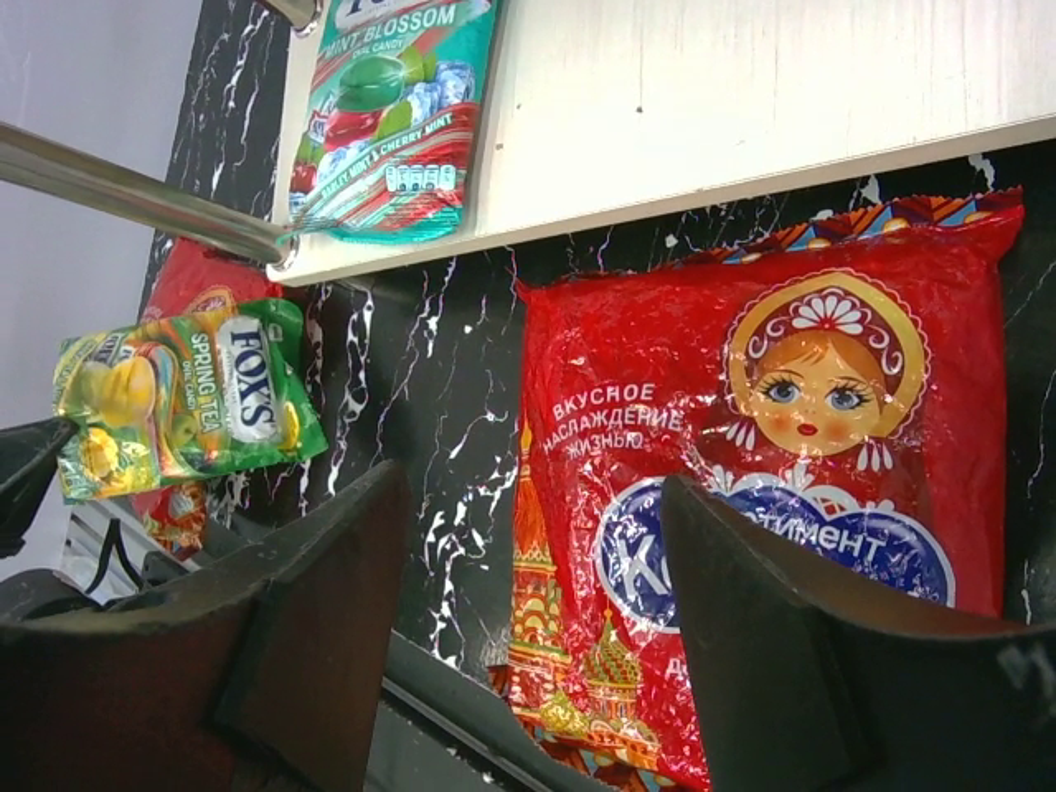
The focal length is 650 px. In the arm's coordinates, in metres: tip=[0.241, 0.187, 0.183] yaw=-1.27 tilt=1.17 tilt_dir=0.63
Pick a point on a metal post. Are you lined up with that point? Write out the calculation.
Metal post: pixel (35, 164)
Where the gripper would land if lowered vertically: (763, 503)
Offset right in the image ≈ -0.252 m
Offset up in the image ≈ 0.156 m
Image right, in the arm's axes = (cos(yaw), sin(yaw)) = (cos(-1.27), sin(-1.27)) = (0.296, -0.955)
Image up, in the arm's axes = (-sin(yaw), cos(yaw)) = (0.955, 0.296)
Move = offset right × image right + offset up × image up = -0.252 × (0.296, -0.955) + 0.156 × (0.955, 0.296) = (0.074, 0.287) m
Goal = tip + move = (0.241, 0.187) + (0.074, 0.287) = (0.315, 0.474) m
Length of the move = √(0.074² + 0.287²) = 0.296 m
Lined up (within 0.02 m)? 0.296 ≥ 0.02, so no
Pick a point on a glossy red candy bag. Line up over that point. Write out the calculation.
Glossy red candy bag: pixel (819, 378)
Where the gripper would land if lowered vertically: (763, 503)
Offset right in the image ≈ 0.037 m
Offset up in the image ≈ 0.043 m
Image right, in the arm's axes = (cos(yaw), sin(yaw)) = (cos(-1.27), sin(-1.27)) = (0.296, -0.955)
Image up, in the arm's axes = (-sin(yaw), cos(yaw)) = (0.955, 0.296)
Move = offset right × image right + offset up × image up = 0.037 × (0.296, -0.955) + 0.043 × (0.955, 0.296) = (0.052, -0.023) m
Goal = tip + move = (0.241, 0.187) + (0.052, -0.023) = (0.293, 0.164) m
Length of the move = √(0.052² + (-0.023)²) = 0.057 m
Lined up already (within 0.02 m)? 0.057 ≥ 0.02, so no
